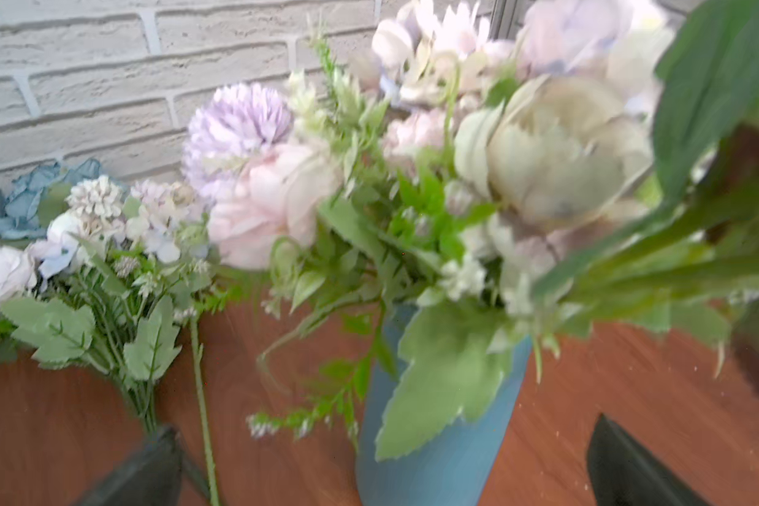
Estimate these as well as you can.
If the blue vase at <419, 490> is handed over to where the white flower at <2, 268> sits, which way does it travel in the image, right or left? Left
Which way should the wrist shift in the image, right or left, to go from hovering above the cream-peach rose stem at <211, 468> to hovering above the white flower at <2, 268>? Left
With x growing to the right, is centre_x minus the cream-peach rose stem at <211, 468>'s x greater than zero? Yes
